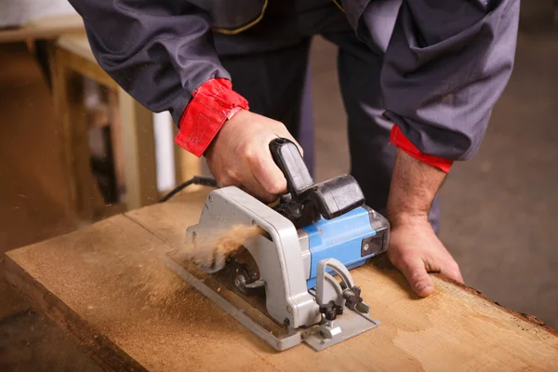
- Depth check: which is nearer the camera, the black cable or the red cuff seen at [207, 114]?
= red cuff
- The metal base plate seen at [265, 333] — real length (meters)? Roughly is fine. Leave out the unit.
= 0.3
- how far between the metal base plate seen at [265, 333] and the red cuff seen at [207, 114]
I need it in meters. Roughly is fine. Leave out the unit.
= 0.3
